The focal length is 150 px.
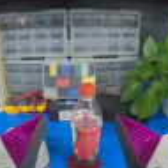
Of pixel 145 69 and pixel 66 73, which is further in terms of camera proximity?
pixel 66 73

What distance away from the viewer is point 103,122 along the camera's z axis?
0.546m

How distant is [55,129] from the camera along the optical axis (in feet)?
1.684

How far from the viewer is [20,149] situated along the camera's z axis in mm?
93

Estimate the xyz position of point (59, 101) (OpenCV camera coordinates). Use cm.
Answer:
(-9.3, 6.9, 58.1)

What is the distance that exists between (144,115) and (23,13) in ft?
1.788

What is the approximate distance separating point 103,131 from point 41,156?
242 millimetres

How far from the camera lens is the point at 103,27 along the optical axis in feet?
1.814

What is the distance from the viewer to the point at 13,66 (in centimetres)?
59.2

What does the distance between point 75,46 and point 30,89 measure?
26.6 cm

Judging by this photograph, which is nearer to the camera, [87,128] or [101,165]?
[87,128]

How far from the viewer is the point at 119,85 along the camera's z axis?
0.657 m

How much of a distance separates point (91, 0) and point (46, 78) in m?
0.416

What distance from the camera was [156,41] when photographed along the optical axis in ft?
2.477

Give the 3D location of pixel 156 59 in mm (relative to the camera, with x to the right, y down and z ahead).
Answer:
(248, -76, 482)

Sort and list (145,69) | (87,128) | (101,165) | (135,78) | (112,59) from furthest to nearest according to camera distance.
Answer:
1. (112,59)
2. (135,78)
3. (145,69)
4. (101,165)
5. (87,128)

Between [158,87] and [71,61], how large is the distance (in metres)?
0.335

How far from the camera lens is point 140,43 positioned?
0.749 m

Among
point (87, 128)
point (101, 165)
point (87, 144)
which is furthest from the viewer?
point (101, 165)

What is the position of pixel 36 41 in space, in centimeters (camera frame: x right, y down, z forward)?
(-18.5, -15.9, 56.0)

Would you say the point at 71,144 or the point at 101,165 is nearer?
the point at 101,165

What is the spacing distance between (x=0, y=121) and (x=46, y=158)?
29.8 centimetres

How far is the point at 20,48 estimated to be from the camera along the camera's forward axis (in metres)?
0.566
